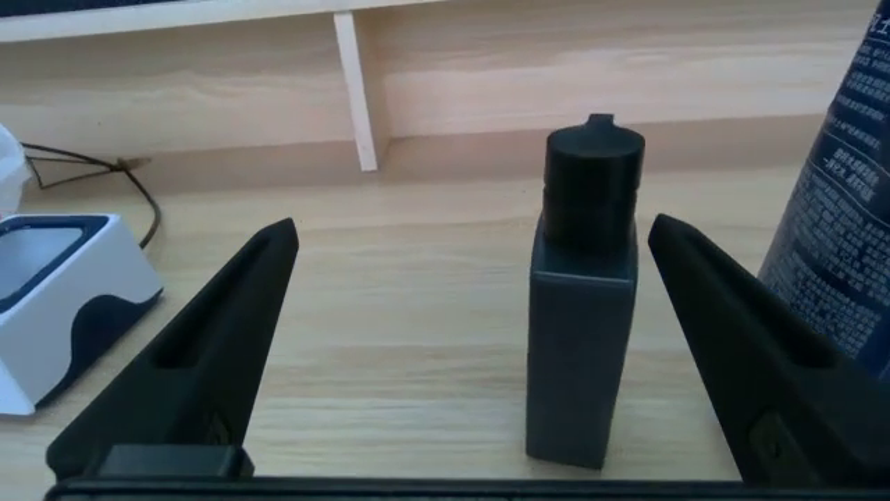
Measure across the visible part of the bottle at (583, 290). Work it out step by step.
Actual size ≈ 3.2 cm
Edges: (530, 288), (636, 293)
Size in the image = √((636 − 530)² + (293 − 288)²) = 106 px
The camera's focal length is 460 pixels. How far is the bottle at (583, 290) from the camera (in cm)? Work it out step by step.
Distance from the camera = focal length × actual size ÷ size in the image = 460 × 3.2 ÷ 106 = 13.9 cm
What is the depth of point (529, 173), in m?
0.415
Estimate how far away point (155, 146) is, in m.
0.594
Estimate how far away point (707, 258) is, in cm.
9.9
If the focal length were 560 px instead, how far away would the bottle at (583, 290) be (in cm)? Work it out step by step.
Distance from the camera = focal length × actual size ÷ size in the image = 560 × 3.2 ÷ 106 = 16.9 cm
